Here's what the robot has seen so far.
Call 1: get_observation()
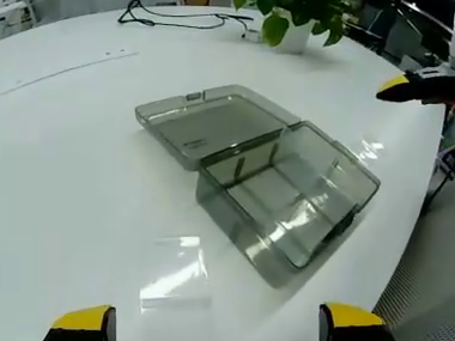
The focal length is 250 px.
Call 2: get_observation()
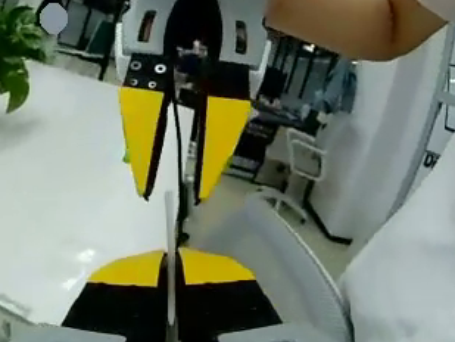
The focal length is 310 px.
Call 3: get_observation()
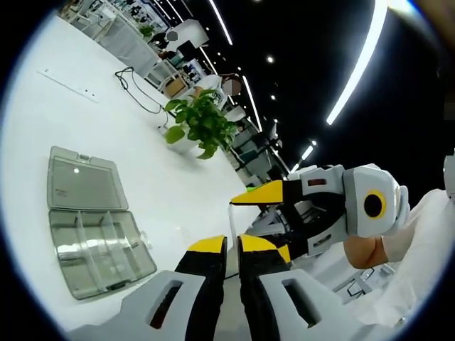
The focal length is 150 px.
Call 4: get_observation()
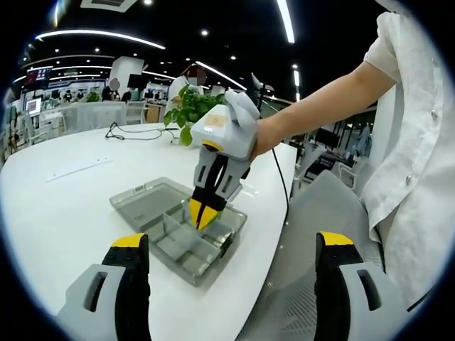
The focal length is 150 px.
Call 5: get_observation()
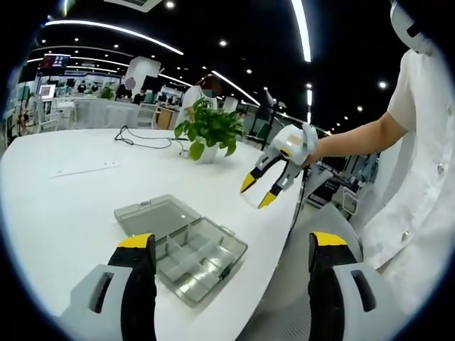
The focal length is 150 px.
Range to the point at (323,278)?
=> 2.1 in from the camera.
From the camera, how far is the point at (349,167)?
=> Roughly 148.2 in.
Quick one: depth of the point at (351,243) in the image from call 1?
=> That's 9.1 in.
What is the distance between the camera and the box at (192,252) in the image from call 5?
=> Approximately 10.1 in.
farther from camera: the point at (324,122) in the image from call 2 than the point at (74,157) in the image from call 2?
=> Yes
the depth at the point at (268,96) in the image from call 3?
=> Maybe 177.6 in.
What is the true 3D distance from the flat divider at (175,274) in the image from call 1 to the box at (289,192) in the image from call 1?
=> Roughly 5.7 in.
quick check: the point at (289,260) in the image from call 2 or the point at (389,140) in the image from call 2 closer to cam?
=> Should be the point at (289,260) in the image from call 2.
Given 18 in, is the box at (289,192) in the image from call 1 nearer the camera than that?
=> Yes
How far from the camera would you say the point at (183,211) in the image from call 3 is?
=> Approximately 17.5 in.
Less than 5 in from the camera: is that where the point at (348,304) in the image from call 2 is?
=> No
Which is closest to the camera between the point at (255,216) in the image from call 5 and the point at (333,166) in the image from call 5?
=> That would be the point at (255,216) in the image from call 5.
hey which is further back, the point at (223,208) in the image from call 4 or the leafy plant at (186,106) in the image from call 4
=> The leafy plant at (186,106) in the image from call 4 is further.
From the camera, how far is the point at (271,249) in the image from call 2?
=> The camera is 12.6 in from the point at (271,249) in the image from call 2.
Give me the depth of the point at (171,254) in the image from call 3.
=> About 11.2 in.
